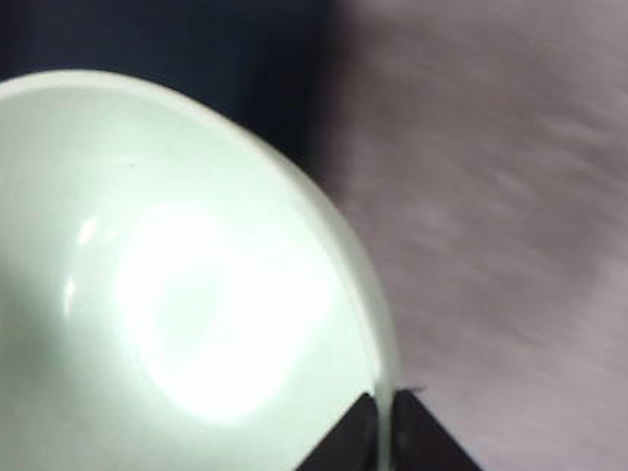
So which is further, the spot at (147, 270) or the spot at (119, 54)? Use a full sentence.
Between the spot at (119, 54) and the spot at (147, 270), the one that lies farther from the camera is the spot at (119, 54).
Find the depth of the spot at (259, 370). Use a full sentence.
The camera sees the spot at (259, 370) at a depth of 175 mm.
So how far away from us is the spot at (622, 421) in this picture? Use a full sentence.
Judging by eye, the spot at (622, 421) is 196 mm from the camera.
Looking at this photo, what's the depth of the spot at (475, 124)? Use a full sentence.
The distance between the lens and the spot at (475, 124) is 212 mm.
